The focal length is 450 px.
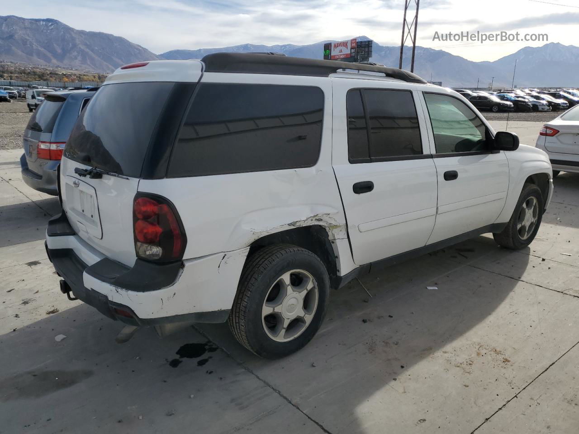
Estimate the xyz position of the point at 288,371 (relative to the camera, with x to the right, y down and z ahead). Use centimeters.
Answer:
(0, 103, 296)

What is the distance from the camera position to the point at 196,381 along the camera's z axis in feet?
9.39

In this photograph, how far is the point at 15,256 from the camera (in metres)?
4.95

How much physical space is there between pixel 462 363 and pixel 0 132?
20845 mm

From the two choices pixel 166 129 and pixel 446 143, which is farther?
pixel 446 143

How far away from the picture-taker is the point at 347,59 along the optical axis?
65.2 m

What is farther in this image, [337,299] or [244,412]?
[337,299]

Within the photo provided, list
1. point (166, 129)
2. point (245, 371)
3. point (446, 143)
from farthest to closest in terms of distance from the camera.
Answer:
point (446, 143)
point (245, 371)
point (166, 129)

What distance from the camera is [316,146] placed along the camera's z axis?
9.85 ft

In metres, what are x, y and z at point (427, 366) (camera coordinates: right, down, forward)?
(0.94, 1.01, 3.02)

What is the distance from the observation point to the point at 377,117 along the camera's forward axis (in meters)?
3.38

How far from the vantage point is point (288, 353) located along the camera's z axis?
3080mm

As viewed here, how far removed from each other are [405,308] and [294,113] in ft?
6.51

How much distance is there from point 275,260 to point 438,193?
1.74m

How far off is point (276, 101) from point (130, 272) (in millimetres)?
1364

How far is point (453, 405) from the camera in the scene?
8.68 feet

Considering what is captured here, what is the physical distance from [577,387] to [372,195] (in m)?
1.79

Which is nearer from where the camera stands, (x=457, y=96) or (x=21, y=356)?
(x=21, y=356)

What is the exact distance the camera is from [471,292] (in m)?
4.13

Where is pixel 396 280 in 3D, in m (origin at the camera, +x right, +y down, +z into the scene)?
(1.06, 0.63, 4.42)

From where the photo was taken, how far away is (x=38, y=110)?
6.43 metres

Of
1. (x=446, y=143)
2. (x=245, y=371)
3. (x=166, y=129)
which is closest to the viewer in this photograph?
(x=166, y=129)

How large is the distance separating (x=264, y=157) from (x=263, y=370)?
4.64 feet
